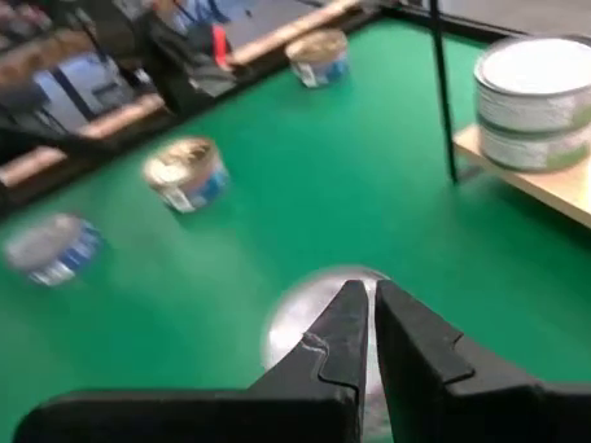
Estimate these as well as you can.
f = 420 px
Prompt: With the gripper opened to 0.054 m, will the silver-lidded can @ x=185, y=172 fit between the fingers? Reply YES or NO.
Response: NO.

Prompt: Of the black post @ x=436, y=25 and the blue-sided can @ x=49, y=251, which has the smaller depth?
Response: black post

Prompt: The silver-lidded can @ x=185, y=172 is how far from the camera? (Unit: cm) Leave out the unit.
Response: 44.5

